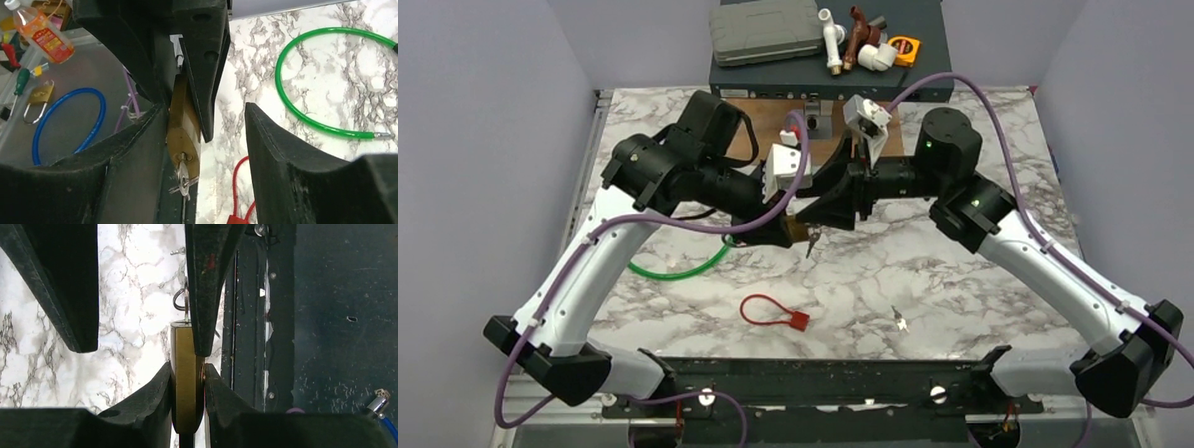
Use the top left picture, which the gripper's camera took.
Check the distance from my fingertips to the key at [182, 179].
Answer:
49mm
